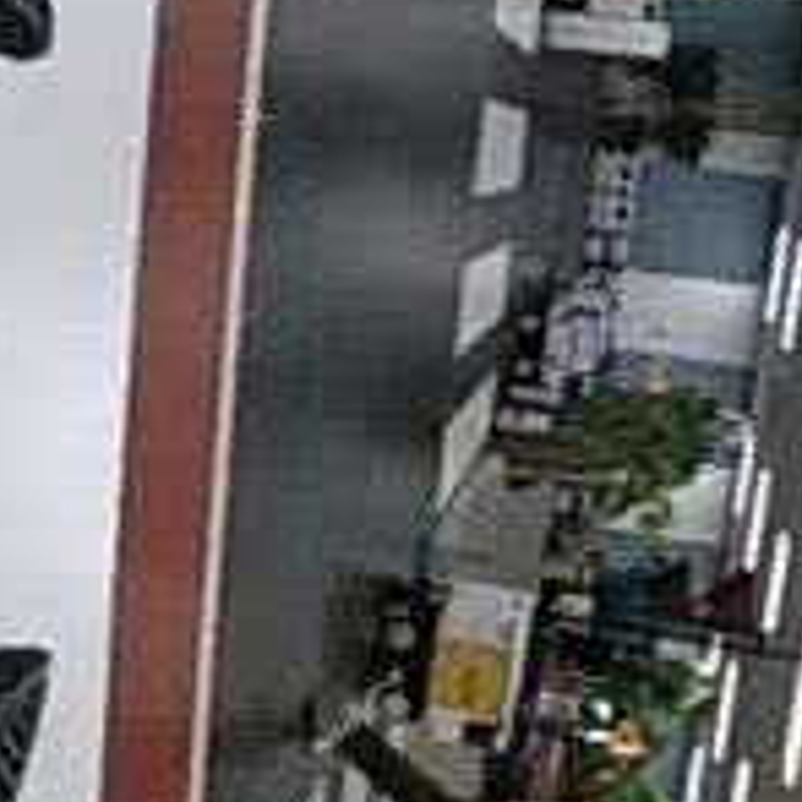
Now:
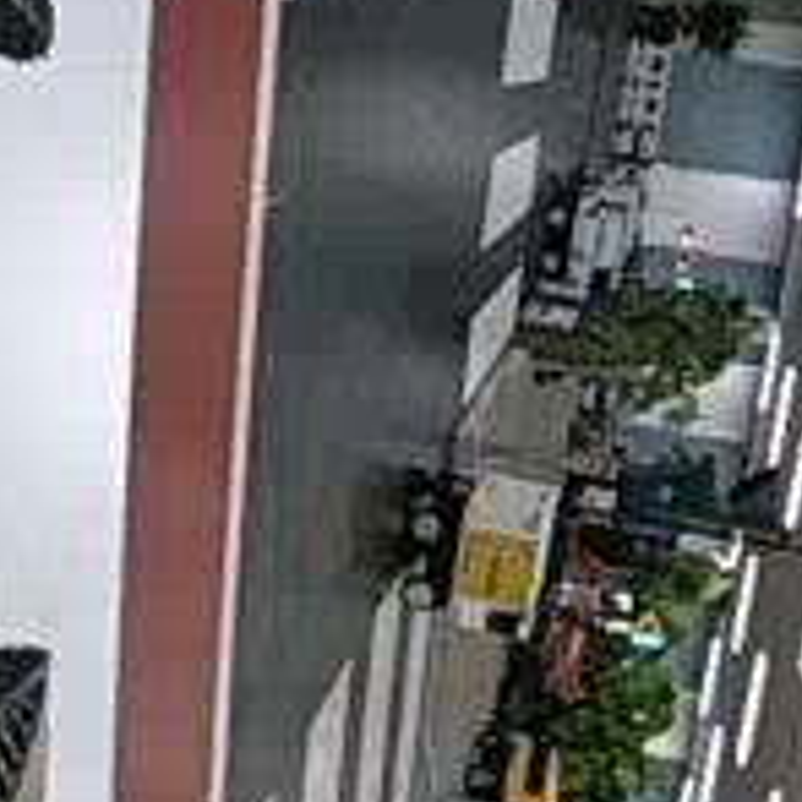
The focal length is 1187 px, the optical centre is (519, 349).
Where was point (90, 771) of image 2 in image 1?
out of view
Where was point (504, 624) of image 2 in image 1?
[481, 735]
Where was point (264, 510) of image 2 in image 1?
[238, 621]
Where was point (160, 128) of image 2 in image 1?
[140, 244]
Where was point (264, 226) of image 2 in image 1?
[240, 337]
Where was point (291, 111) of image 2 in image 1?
[268, 226]
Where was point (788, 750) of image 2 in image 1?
out of view
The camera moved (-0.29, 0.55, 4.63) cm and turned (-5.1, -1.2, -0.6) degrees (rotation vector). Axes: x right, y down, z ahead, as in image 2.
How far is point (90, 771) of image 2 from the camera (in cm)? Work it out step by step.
In image 1: out of view, so can't triangulate
Estimated depth: about 55.8 cm
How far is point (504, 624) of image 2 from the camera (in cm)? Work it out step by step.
In image 1: (481, 735)
Lens distortion: small
With the camera's turn undone = (481, 735) rotated by (5.1, 1.2, 0.6) degrees = (503, 621)
Disparity in y = 621 - 624 = -3 px, too small to triangulate
Estimated depth: about 577.3 cm
